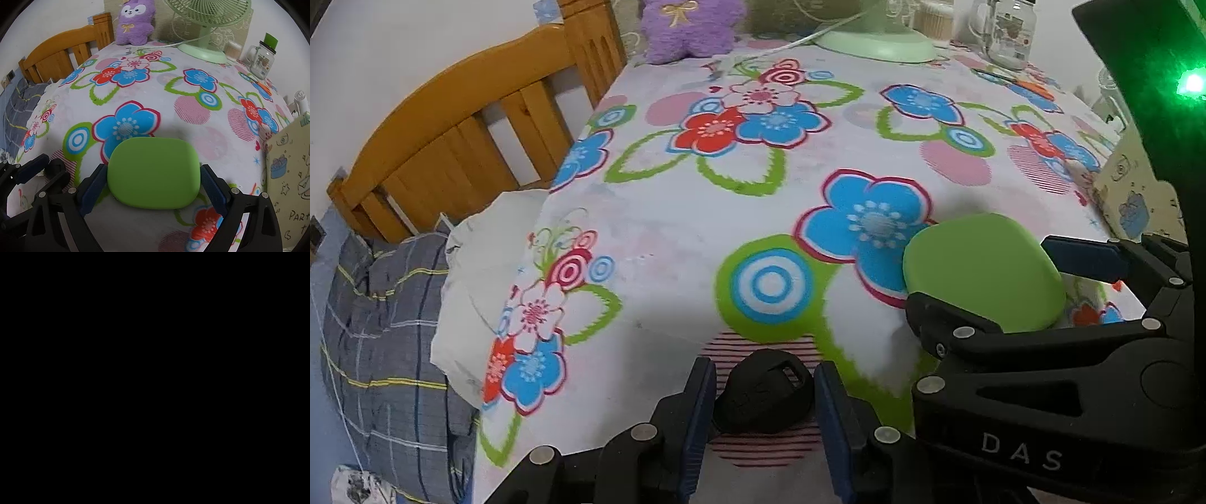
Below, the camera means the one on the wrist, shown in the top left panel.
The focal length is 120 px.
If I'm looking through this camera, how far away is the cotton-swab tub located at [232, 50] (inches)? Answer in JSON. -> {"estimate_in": 11.0}
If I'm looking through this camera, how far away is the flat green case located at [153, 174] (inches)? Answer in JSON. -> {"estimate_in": 4.1}
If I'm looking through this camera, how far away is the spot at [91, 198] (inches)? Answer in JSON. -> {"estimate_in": 2.8}
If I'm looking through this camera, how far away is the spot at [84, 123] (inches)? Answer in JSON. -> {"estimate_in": 5.7}
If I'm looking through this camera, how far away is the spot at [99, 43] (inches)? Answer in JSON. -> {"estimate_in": 14.4}
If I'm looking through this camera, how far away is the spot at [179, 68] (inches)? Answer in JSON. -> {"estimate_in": 8.9}
